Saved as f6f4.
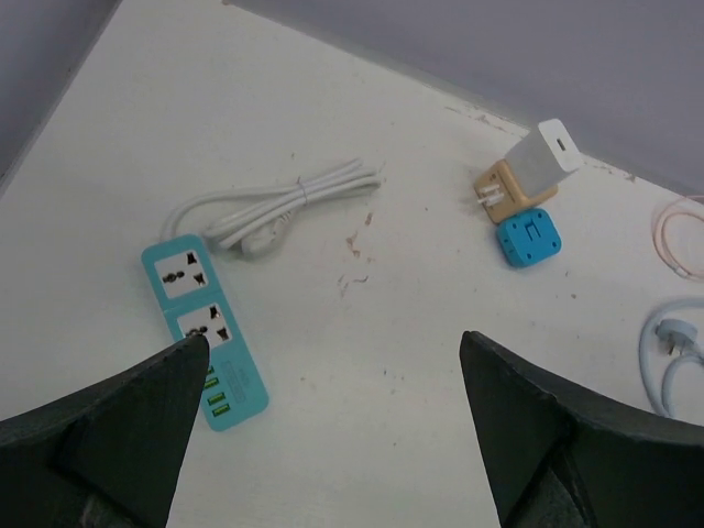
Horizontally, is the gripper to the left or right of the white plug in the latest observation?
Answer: Left.
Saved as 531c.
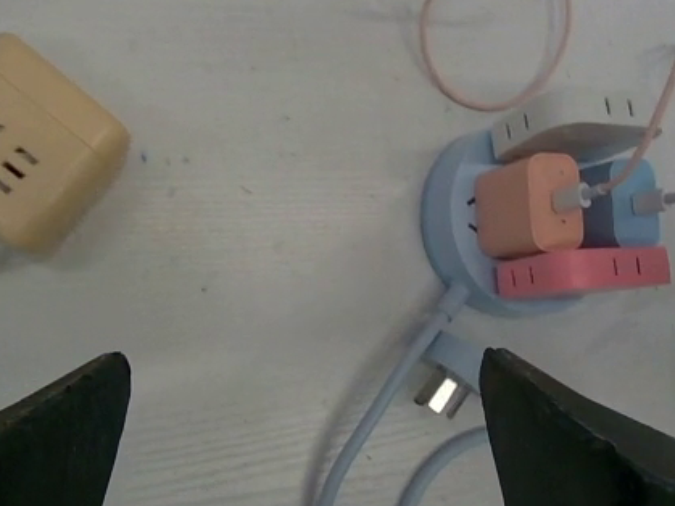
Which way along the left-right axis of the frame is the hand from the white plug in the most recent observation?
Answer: Left.
